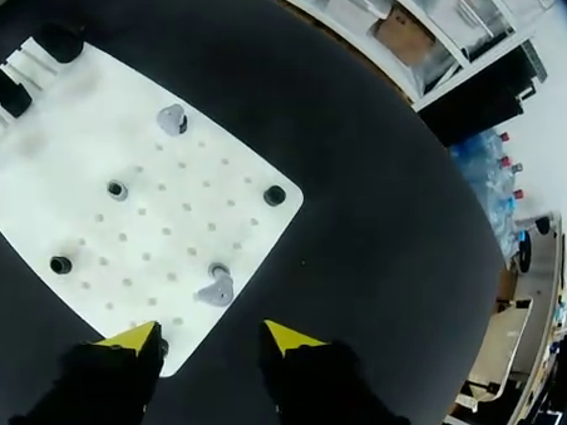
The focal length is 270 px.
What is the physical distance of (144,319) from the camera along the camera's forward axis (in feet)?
0.444

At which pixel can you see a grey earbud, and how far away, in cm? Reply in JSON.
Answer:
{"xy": [215, 286], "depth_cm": 13.0}

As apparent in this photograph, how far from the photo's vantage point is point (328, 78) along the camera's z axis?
22.9 cm

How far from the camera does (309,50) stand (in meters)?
0.230

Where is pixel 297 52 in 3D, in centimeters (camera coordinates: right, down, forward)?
(2.2, -15.4, 22.4)

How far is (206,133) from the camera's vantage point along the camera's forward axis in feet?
0.557

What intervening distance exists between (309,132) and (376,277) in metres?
0.130

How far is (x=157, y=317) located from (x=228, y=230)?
0.072 m

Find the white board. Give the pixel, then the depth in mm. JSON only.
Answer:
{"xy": [174, 194], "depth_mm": 155}

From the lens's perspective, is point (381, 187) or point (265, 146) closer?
point (265, 146)

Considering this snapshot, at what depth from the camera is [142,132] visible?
0.153 m

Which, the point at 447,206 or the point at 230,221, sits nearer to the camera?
the point at 230,221

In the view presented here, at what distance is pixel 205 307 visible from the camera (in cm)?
15.0

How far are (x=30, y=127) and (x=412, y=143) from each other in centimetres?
34.9

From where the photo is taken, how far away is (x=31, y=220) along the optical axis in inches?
4.51

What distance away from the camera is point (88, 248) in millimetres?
129

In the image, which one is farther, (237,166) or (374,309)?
(374,309)

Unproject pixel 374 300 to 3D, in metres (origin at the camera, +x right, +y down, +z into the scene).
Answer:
(0.079, 0.070, 0.206)

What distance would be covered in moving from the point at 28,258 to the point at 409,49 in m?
1.721
